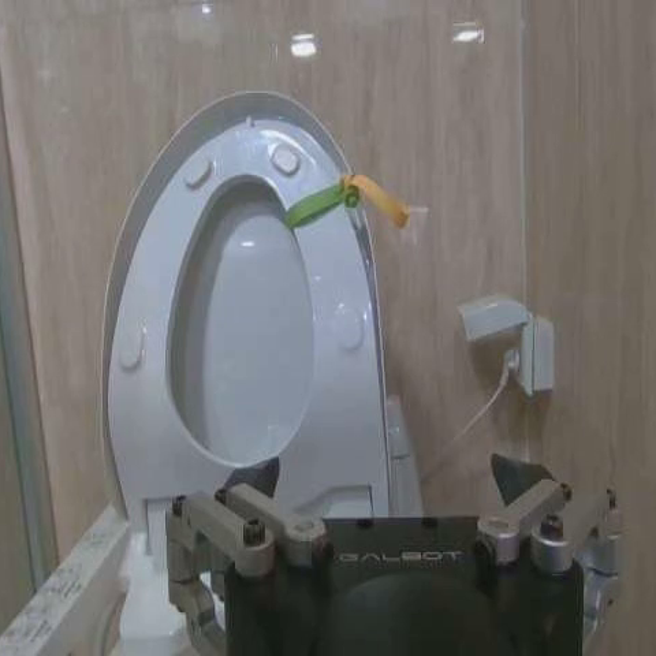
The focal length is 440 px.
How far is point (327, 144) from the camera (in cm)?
62.4
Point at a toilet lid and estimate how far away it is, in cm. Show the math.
Pixel: (243, 340)
Opposite edges: (106, 314), (376, 299)
Span in the image = √((376 - 106)² + (314 - 299)²) = 270 px
True span ≈ 37.1 cm
Depth = focal length · true span / span in the image = 440 · 37.1 / 270 = 60.5 cm
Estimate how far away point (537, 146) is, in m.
0.816
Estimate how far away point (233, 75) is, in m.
0.889
